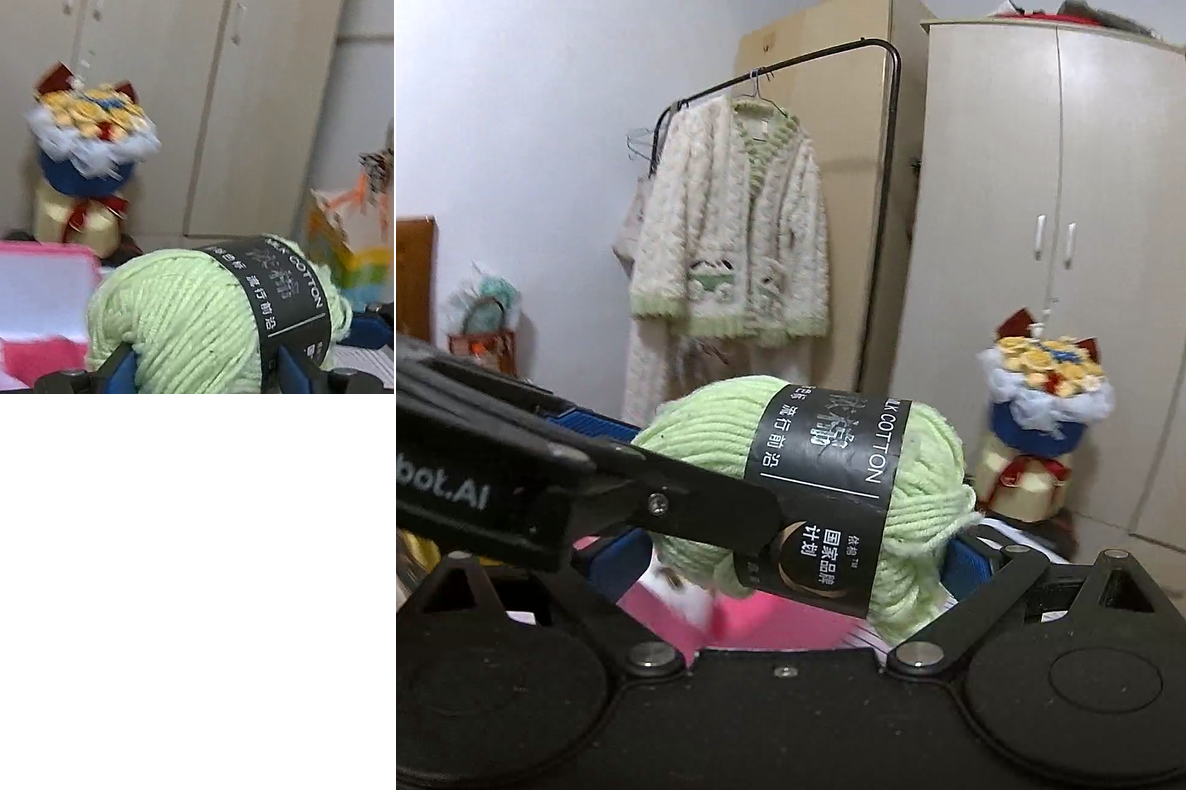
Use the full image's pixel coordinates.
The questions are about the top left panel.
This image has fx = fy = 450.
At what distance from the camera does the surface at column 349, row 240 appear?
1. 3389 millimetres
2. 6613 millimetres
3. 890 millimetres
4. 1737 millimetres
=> 3
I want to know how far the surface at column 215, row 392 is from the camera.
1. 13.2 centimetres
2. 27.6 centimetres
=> 1
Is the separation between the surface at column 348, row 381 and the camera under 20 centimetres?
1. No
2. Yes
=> 2
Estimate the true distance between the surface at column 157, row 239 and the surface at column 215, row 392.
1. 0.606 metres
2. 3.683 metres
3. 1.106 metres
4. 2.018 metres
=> 3
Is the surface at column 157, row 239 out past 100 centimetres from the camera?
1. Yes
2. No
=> 1
